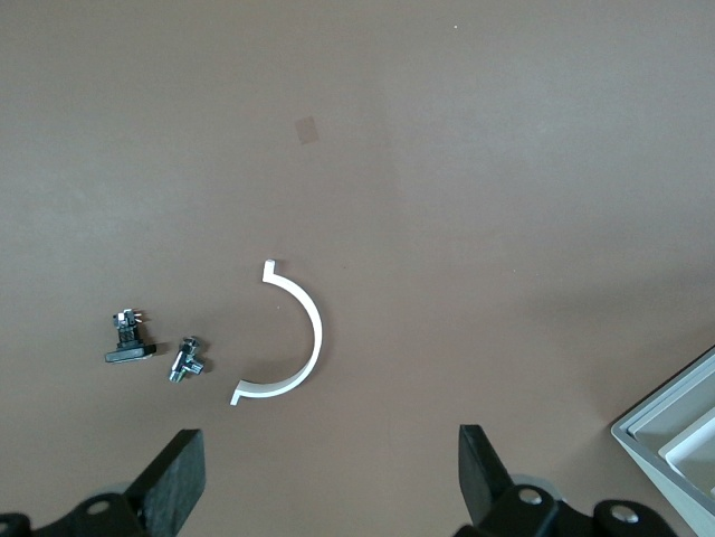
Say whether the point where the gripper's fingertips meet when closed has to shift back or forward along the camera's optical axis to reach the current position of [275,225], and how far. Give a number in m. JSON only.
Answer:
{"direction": "forward", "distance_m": 0.381}

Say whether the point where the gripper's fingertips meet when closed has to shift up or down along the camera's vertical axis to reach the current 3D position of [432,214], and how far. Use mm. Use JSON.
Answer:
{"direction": "up", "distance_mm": 136}

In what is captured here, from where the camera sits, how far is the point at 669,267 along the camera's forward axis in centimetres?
55.7

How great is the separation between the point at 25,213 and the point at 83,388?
23.8 centimetres

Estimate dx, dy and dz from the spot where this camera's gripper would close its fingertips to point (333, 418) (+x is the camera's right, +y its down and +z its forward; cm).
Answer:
(-2.7, 13.4, 41.8)

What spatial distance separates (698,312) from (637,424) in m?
0.168

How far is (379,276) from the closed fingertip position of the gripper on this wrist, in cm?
39.7

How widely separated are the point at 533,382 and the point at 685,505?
206 mm

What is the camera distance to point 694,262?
556 millimetres

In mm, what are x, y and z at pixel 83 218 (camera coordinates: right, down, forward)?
(-351, -69, 542)

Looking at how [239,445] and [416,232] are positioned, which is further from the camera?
[239,445]

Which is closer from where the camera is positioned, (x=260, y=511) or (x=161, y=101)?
(x=161, y=101)

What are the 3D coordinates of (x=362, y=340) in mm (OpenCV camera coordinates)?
(2, 88, 567)

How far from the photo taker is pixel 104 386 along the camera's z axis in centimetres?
57.4

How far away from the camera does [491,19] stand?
0.512m

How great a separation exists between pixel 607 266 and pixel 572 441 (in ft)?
0.797

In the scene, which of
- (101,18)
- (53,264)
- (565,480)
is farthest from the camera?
(565,480)

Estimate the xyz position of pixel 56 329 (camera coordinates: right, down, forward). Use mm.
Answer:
(-399, 73, 562)

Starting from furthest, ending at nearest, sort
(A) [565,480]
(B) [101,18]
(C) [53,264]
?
(A) [565,480] → (C) [53,264] → (B) [101,18]

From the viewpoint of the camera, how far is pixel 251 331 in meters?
0.564

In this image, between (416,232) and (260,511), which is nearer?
(416,232)

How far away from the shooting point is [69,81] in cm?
51.9

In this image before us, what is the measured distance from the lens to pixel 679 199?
0.545 meters

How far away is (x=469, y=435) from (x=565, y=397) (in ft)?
1.697

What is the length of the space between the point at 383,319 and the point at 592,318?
27.5 centimetres

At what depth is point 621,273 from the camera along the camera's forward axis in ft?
1.830

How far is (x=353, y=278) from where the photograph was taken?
55.6cm
